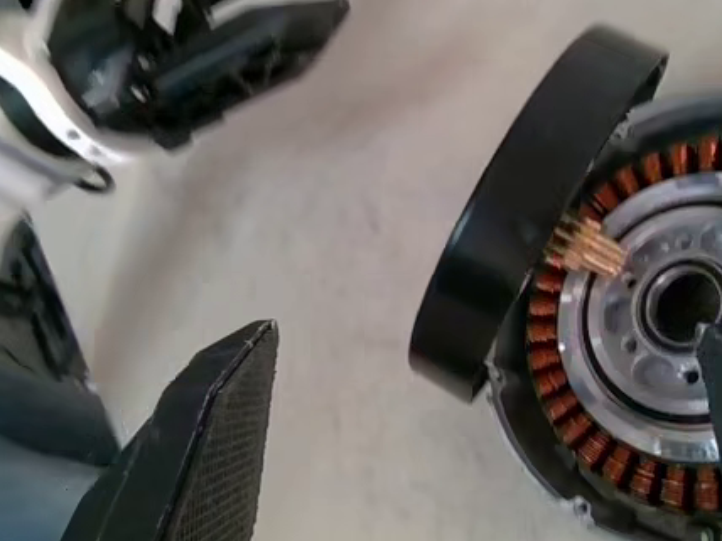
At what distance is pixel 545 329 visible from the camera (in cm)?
15.0

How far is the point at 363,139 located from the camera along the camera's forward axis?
26.0 centimetres

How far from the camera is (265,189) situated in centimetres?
30.3

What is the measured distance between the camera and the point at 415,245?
22.4 cm

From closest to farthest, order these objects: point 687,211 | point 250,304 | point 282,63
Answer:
point 687,211
point 282,63
point 250,304

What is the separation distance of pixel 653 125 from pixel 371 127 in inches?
5.19

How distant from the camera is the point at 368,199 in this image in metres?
0.249

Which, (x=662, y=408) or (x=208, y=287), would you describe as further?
(x=208, y=287)

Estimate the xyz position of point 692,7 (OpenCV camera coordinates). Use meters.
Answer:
(0.086, -0.068, 0.164)

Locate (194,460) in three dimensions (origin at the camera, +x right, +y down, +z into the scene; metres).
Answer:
(-0.017, 0.020, 0.072)

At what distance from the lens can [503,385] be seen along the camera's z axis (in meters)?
0.148

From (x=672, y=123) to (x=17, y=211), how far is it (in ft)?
0.782

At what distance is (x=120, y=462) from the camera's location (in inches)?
2.91

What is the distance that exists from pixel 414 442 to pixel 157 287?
0.198 meters

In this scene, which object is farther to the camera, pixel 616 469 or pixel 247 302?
pixel 247 302

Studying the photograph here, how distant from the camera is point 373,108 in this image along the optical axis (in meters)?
0.260

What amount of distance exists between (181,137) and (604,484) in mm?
179

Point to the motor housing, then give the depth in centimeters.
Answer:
(598, 322), 14.1 centimeters
